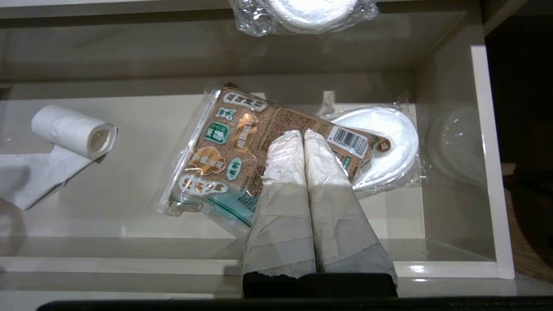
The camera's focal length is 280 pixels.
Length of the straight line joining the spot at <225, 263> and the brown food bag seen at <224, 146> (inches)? 5.8 in
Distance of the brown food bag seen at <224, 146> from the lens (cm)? 35.7 cm
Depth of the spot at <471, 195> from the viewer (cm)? 28.2 cm
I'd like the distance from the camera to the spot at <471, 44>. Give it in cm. 27.9 cm
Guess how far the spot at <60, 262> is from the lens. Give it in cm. 27.1 cm
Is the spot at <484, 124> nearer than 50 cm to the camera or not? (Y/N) Y
